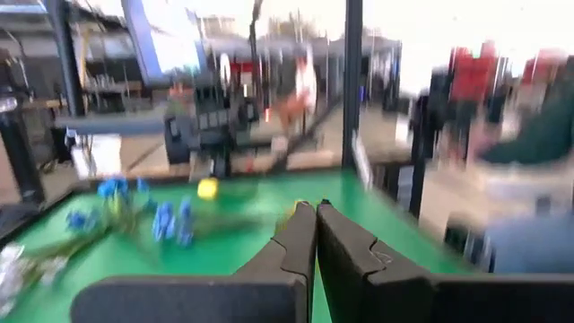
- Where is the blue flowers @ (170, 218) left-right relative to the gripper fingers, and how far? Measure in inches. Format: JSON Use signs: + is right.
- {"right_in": -8.3}
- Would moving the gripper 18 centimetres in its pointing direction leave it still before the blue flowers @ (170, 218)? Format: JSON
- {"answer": true}
